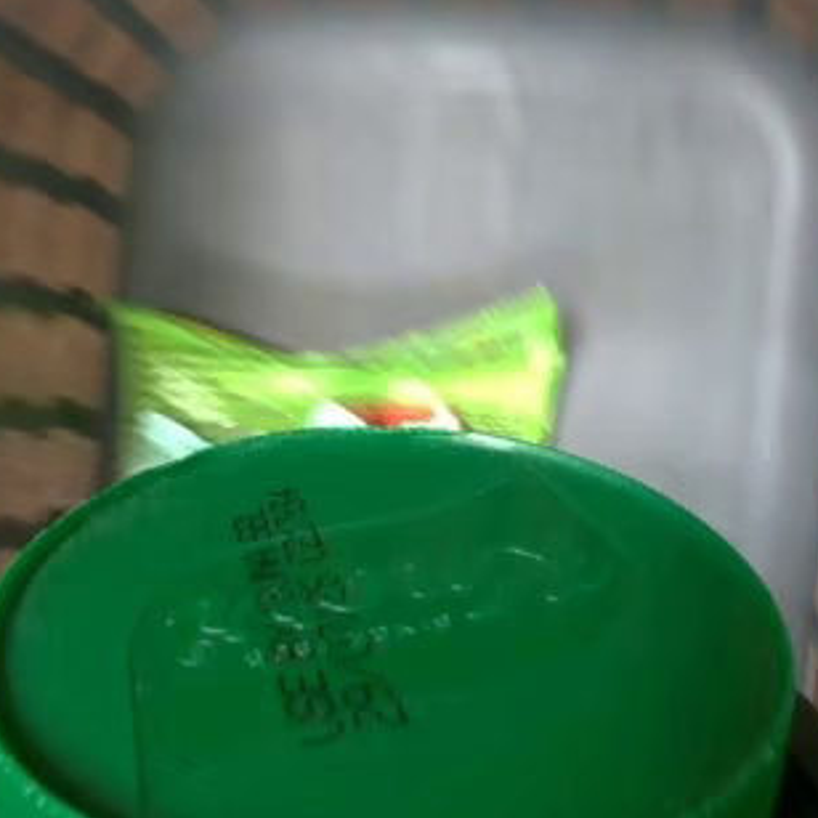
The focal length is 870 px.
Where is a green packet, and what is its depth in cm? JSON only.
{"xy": [338, 378], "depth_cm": 25.7}
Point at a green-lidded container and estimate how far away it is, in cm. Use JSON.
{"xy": [381, 636], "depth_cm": 6.8}
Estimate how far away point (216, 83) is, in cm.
29.2
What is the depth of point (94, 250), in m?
0.286
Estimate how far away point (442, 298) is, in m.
0.281
